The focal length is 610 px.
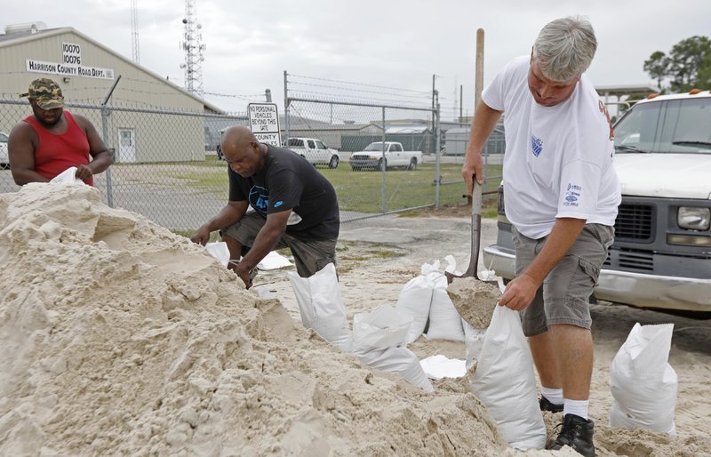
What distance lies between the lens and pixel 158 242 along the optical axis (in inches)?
116

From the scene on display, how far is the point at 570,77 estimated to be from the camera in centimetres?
239

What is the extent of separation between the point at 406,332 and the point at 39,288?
1638mm

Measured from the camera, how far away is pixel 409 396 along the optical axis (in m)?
2.47

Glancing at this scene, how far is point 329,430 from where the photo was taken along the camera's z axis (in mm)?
1944

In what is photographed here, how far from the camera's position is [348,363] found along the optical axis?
8.49ft

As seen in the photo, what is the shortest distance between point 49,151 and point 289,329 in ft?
8.26

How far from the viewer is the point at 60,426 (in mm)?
1913

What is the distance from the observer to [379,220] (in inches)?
487

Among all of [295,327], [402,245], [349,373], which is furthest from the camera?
[402,245]

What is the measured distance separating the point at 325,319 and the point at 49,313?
62.3 inches

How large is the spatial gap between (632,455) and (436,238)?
740 cm

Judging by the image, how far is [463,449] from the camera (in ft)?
7.08

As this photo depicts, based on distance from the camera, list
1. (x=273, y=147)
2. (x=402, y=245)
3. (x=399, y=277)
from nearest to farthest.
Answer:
(x=273, y=147)
(x=399, y=277)
(x=402, y=245)

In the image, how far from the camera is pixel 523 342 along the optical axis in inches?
107

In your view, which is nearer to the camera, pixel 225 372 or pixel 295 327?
pixel 225 372

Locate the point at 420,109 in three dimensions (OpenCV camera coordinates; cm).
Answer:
(132, -240, 1237)

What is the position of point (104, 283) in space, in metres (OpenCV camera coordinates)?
(-0.96, 0.21, 2.35)

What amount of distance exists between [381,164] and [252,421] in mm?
10282

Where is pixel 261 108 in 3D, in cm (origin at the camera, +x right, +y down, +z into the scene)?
(-120, -154, 780)

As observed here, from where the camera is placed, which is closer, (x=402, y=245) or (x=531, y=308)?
(x=531, y=308)

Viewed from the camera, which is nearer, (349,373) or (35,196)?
(349,373)

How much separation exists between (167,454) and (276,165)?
2404 mm
